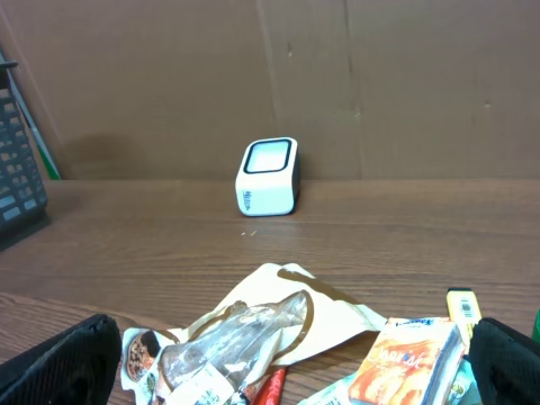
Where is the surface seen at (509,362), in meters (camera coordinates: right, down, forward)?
(0.051, 0.035, 0.074)

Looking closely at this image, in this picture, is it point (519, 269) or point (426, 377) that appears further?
point (519, 269)

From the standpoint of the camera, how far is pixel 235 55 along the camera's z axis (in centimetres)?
63.8

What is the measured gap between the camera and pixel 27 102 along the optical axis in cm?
94.4

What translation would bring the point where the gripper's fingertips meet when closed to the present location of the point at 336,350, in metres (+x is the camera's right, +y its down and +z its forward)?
(0.052, 0.095, 0.220)

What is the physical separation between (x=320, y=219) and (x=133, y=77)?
505mm

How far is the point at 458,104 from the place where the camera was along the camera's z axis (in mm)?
516

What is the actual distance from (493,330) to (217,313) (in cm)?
30.7

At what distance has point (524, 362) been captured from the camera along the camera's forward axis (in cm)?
6.9

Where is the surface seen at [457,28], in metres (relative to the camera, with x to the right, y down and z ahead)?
(0.256, -0.238, 0.475)

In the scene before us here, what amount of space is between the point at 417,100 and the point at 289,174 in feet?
0.74

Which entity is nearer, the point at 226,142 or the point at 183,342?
the point at 183,342

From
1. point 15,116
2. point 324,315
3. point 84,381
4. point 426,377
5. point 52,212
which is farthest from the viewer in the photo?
point 52,212

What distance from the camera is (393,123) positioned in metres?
0.57

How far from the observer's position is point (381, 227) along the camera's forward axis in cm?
47.8

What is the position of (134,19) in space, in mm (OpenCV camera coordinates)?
(-251, -342, 695)

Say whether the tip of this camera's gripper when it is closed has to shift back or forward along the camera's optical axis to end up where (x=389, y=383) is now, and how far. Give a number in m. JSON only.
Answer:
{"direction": "forward", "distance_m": 0.125}

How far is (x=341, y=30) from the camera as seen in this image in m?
0.54

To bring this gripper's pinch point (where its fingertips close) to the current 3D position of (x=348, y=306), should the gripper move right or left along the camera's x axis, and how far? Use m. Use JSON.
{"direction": "right", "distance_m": 0.061}

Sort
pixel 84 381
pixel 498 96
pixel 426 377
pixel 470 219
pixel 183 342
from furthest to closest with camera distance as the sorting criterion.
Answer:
pixel 498 96, pixel 470 219, pixel 183 342, pixel 426 377, pixel 84 381

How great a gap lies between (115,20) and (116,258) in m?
0.47

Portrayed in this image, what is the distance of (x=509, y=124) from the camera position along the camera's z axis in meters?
0.50

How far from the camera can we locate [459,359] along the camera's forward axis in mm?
231

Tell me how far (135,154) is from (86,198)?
14.2cm

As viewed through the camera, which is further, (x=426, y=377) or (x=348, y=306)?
(x=348, y=306)

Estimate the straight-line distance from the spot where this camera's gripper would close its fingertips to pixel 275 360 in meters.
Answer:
0.23

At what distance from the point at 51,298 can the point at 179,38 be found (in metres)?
0.47
